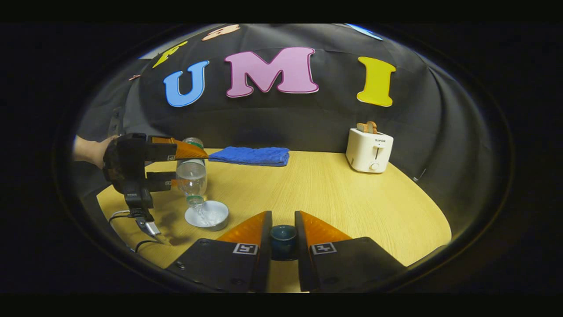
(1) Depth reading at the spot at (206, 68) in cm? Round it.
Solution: 45
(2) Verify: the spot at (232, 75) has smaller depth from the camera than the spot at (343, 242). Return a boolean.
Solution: False
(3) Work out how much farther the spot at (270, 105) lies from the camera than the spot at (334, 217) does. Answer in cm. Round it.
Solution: 29
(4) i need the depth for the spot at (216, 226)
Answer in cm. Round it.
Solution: 21
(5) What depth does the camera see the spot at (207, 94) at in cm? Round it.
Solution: 53
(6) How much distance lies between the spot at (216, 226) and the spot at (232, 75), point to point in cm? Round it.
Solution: 62
